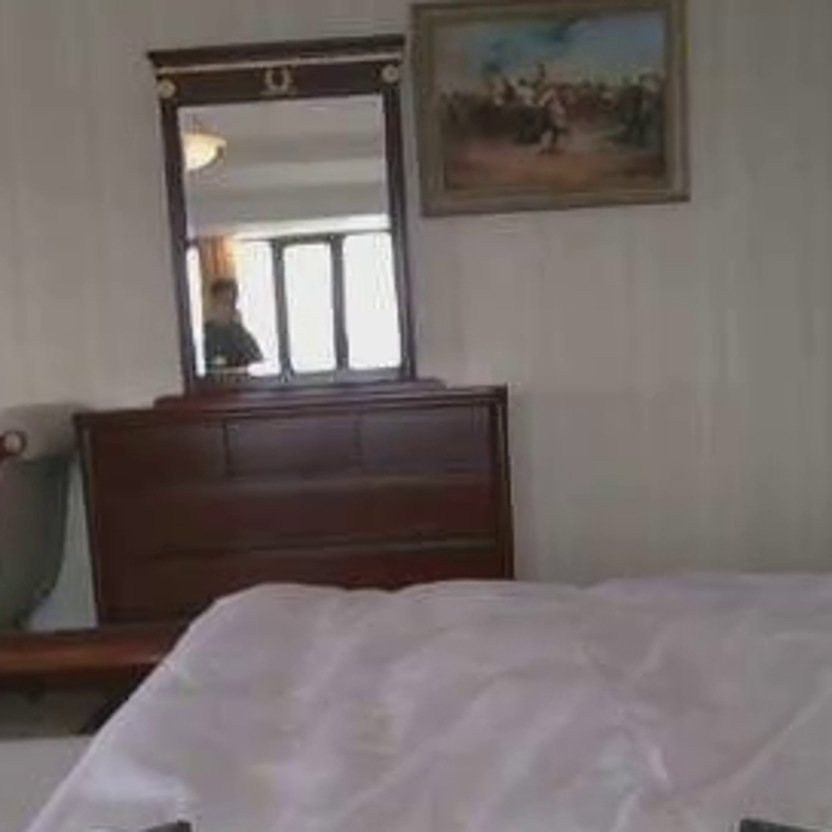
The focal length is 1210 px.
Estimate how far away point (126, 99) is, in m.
3.546
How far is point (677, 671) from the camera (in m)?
1.226
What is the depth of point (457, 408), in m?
3.254
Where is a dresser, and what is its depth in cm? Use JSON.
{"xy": [359, 490], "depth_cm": 327.4}
